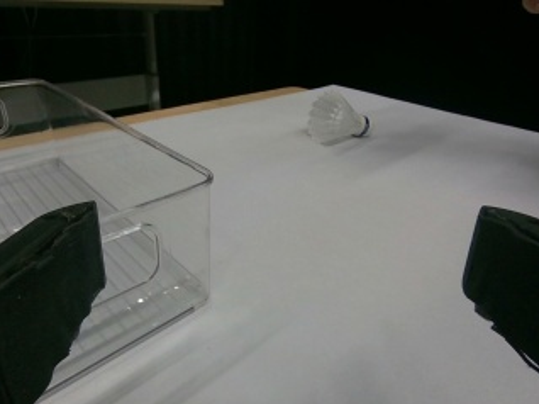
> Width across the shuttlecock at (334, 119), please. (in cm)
About 6.0 cm
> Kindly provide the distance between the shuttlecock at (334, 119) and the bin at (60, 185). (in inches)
About 12.1 in
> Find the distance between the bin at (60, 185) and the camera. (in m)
About 0.318 m
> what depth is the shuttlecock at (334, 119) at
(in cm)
About 44.5 cm
